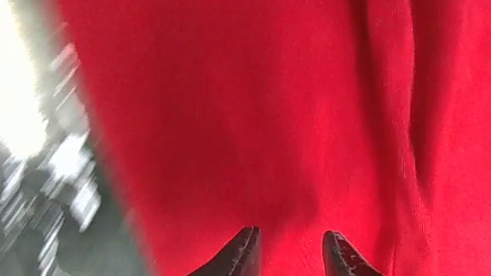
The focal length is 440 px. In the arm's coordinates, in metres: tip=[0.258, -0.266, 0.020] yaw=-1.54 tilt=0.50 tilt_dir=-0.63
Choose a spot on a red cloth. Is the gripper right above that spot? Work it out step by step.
Red cloth: at (422, 84)
Spot straight below the gripper: (283, 231)
Gap right in the picture ≈ 0.051 m
Gap up in the picture ≈ 0.048 m
Picture right, in the arm's axes = (cos(yaw), sin(yaw)) = (cos(-1.54), sin(-1.54)) = (0.031, -1.000)
Picture up, in the arm's axes = (-sin(yaw), cos(yaw)) = (1.000, 0.031)
Move = gap right * picture right + gap up * picture up = 0.051 * (0.031, -1.000) + 0.048 * (1.000, 0.031) = (0.050, -0.050) m
Target = tip + move = (0.258, -0.266) + (0.050, -0.050) = (0.308, -0.316) m
Distance to move = sqrt(0.050^2 + (-0.050)^2) = 0.071 m
Lined up (within 0.02 m)? 0.071 >= 0.02, so no
